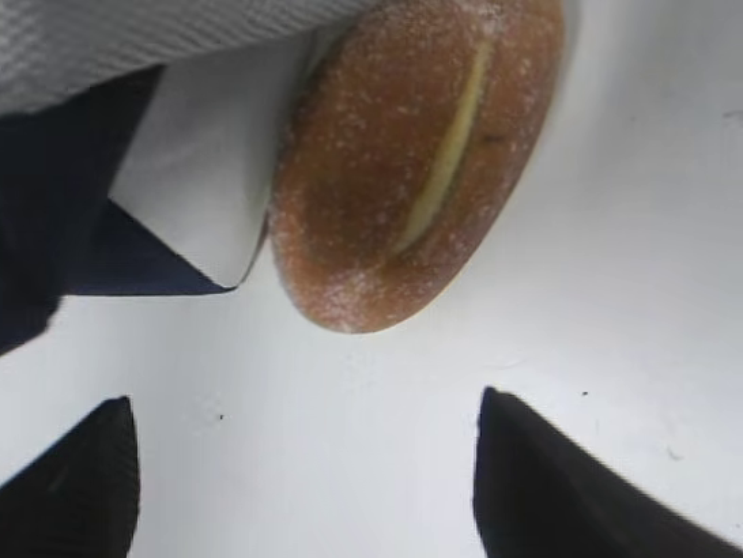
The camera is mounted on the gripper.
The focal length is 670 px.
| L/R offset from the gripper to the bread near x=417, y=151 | Right: 3 cm. |
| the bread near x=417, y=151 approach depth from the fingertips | 7 cm. |
